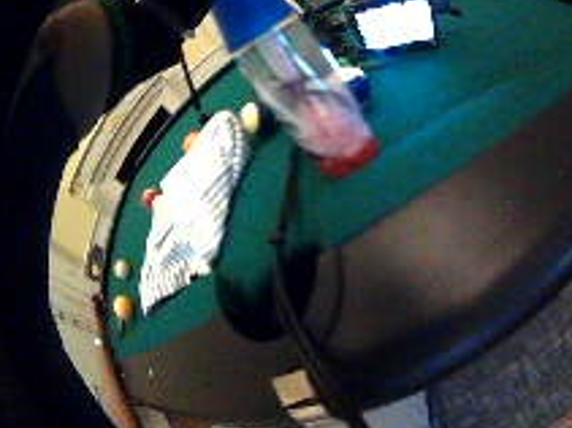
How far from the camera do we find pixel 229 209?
31.4 cm

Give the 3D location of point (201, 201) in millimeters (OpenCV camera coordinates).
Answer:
(-116, -13, 297)

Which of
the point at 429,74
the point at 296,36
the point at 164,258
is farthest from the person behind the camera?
the point at 164,258

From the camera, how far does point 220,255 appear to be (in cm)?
27.9

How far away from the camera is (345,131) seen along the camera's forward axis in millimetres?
148

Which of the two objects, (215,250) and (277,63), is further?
(215,250)

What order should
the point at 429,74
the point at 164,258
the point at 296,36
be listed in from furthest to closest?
the point at 164,258
the point at 429,74
the point at 296,36

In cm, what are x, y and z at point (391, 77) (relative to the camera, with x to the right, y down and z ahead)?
(13.6, -18.9, 23.9)

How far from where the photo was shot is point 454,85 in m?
0.176

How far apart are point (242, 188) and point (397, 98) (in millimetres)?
241

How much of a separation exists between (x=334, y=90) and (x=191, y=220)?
0.251m

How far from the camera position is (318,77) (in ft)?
0.414

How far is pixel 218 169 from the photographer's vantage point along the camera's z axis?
1.010ft

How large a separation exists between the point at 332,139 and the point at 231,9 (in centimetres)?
11.6

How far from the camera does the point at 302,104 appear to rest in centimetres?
13.6

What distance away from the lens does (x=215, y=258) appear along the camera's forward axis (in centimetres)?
28.4

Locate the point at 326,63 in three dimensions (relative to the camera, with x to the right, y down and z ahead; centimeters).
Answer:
(2.2, -10.1, 12.6)

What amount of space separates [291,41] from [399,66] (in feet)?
0.753

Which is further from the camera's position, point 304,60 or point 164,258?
point 164,258

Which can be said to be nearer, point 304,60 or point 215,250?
point 304,60

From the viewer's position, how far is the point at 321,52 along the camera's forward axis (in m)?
0.122

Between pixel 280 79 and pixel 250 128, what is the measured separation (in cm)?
20.3

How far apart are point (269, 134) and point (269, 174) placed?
8.8 centimetres
